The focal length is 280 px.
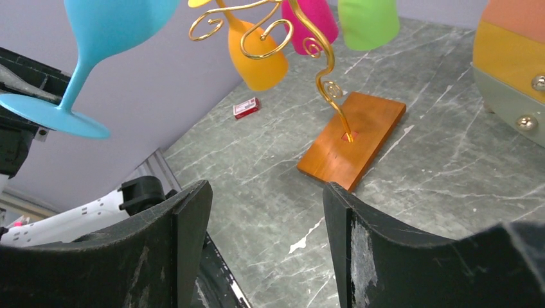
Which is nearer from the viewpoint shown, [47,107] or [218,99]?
[47,107]

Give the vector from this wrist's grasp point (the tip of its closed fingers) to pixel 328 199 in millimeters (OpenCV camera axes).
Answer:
(30, 4, -15)

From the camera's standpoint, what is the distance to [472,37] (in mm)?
577

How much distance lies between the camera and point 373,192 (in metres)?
0.48

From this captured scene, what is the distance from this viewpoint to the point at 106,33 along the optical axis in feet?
0.67

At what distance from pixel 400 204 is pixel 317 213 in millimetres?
138

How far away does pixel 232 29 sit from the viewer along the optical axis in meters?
0.41

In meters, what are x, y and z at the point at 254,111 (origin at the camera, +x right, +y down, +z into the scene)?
(-0.060, -0.109, 0.738)

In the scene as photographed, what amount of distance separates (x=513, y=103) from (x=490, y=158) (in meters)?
0.09

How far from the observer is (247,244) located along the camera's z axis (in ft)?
1.72

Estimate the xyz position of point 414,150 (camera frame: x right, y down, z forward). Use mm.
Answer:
(242, -4, 491)

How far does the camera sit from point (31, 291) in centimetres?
4.5

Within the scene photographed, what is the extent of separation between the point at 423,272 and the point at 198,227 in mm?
98

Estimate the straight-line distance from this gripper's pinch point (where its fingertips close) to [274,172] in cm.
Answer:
44.5

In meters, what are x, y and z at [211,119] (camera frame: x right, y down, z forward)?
(-0.189, -0.097, 0.800)

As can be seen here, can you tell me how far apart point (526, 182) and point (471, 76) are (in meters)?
0.23

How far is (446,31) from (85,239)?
752mm

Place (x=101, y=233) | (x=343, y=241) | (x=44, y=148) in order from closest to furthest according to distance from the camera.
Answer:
(x=101, y=233) → (x=343, y=241) → (x=44, y=148)

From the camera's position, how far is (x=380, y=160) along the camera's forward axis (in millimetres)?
508

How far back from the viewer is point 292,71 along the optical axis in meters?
0.77

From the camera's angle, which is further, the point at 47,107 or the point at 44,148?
the point at 44,148

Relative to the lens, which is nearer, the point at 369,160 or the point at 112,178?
the point at 369,160

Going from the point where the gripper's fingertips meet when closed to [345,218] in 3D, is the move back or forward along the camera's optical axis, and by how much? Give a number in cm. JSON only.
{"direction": "back", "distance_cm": 4.7}

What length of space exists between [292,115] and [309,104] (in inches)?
1.92

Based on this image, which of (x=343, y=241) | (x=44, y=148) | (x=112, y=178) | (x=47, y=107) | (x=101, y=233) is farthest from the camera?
(x=112, y=178)

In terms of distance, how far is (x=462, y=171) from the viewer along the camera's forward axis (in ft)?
1.43

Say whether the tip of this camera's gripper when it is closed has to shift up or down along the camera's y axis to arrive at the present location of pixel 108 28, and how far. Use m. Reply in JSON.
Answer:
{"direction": "up", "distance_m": 0.110}
